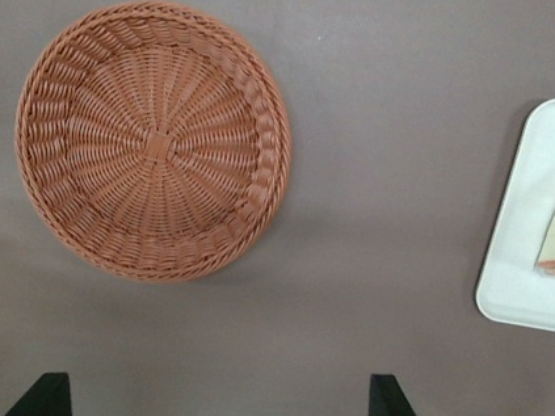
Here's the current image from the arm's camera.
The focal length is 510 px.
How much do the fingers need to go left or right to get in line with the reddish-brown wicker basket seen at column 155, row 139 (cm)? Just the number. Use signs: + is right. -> -10.6
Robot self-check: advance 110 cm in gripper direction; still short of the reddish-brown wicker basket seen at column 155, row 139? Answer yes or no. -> No.
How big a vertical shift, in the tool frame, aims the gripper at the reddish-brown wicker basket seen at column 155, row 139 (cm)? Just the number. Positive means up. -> 7.2
